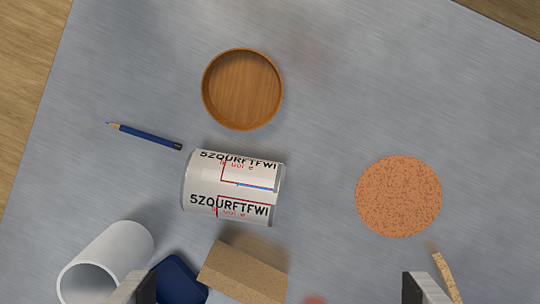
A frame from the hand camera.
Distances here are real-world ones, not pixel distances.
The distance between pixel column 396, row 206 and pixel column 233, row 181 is 20 centimeters.
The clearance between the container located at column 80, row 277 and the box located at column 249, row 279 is 7 centimeters.
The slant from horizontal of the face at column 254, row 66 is 0 deg.
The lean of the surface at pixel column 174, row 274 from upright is 90 deg.
